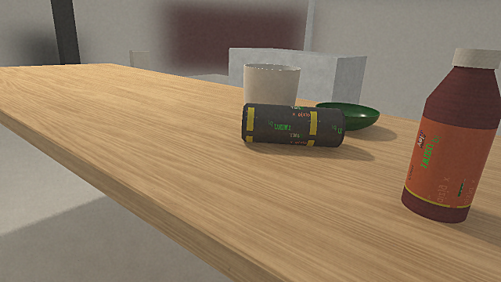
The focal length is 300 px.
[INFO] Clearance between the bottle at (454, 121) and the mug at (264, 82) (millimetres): 251 mm
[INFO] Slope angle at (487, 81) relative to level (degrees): 64 deg
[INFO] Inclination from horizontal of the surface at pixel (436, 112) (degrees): 90 deg
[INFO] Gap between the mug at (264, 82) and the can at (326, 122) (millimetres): 70 mm
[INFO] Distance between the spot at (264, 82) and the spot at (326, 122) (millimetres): 146 mm
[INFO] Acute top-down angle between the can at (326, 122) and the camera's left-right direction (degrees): 3 deg
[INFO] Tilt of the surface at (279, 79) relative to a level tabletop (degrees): 88 deg
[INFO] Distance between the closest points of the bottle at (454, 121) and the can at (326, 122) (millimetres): 107 mm
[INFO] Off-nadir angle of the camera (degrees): 71 deg
